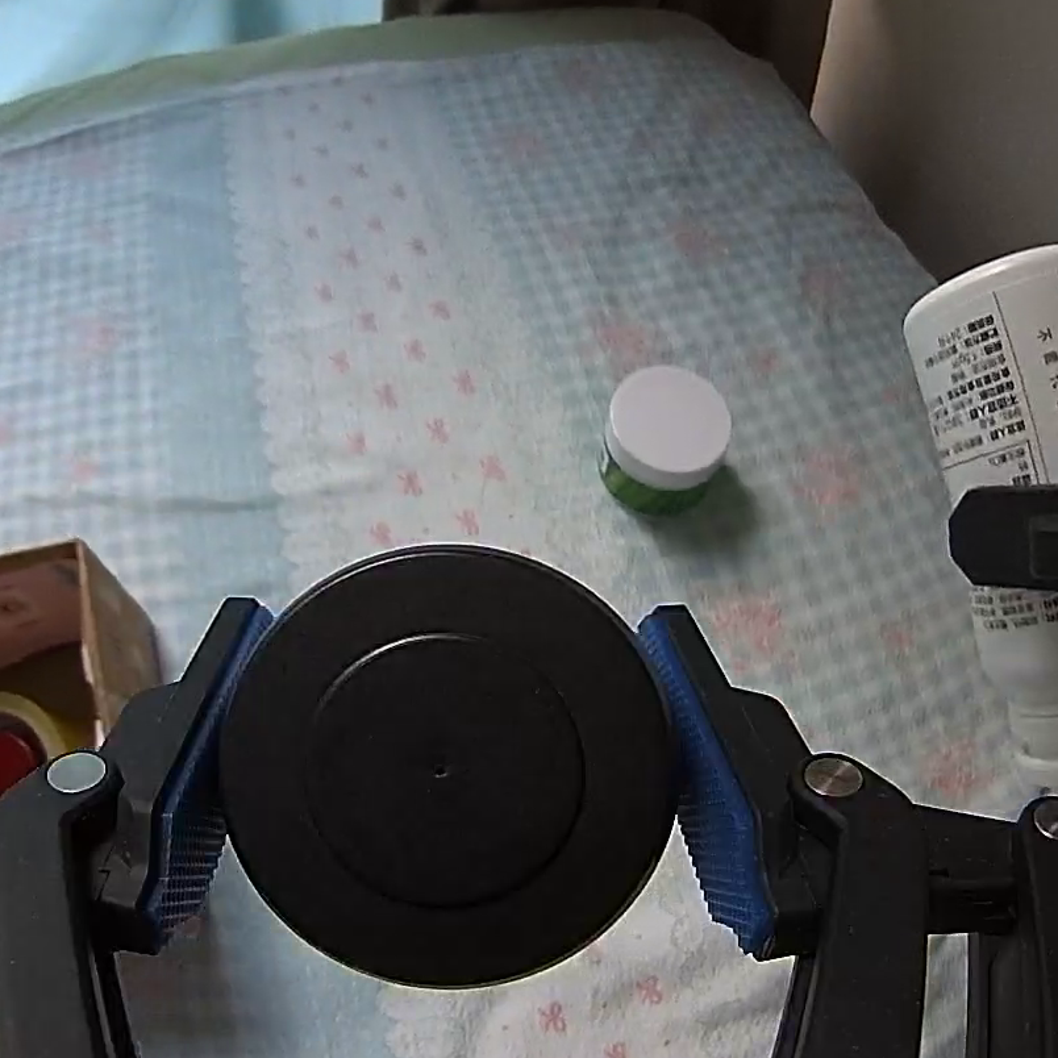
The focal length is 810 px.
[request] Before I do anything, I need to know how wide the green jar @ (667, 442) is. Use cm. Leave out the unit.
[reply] 6.8
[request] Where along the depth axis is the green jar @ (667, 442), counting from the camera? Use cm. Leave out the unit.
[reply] 42.2
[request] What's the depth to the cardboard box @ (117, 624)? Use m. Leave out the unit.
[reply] 0.352
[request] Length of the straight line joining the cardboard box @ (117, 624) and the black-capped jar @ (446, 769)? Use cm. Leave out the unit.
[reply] 32.6
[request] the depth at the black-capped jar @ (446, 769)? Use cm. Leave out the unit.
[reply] 7.5
